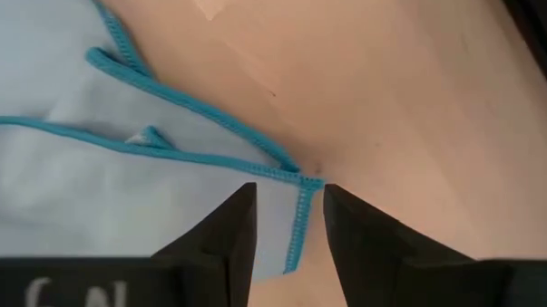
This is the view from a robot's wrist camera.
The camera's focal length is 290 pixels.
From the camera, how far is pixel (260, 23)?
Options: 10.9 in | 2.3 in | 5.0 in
5.0 in
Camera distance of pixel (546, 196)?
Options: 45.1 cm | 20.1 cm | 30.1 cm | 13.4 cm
13.4 cm
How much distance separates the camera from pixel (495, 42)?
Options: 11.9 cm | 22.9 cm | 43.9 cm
11.9 cm
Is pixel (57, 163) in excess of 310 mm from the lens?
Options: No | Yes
No
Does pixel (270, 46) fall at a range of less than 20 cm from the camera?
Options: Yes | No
Yes
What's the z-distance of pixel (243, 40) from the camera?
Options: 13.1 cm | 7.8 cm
13.1 cm
